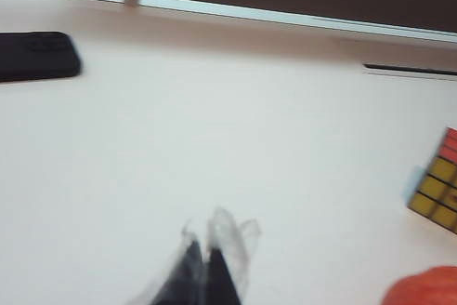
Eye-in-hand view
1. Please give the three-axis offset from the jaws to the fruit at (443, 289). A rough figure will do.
11 cm right, then 10 cm down, then 7 cm forward
